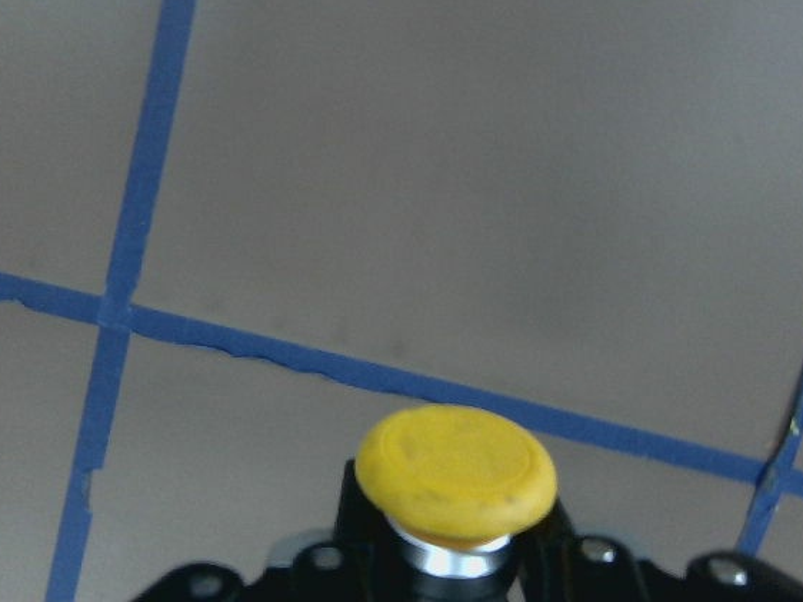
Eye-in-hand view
The width across the button @ <457, 474> works out to 3.8 cm.
